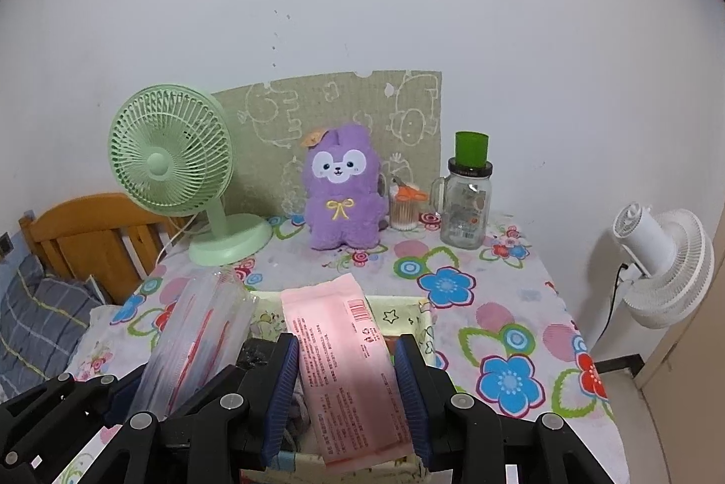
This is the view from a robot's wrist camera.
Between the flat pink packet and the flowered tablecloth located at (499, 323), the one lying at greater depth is the flowered tablecloth.
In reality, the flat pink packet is 3.6 cm wide.
